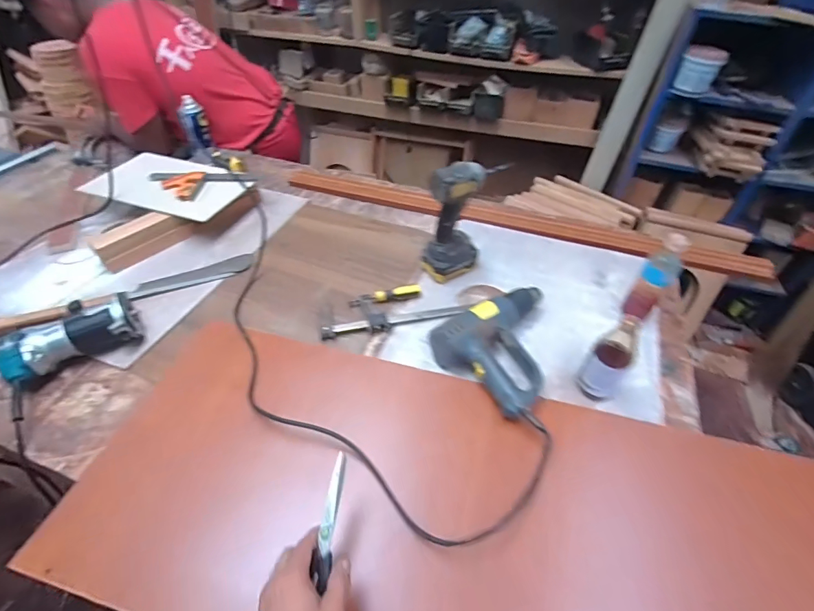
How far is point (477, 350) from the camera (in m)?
0.69
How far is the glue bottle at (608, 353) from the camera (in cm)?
64.7
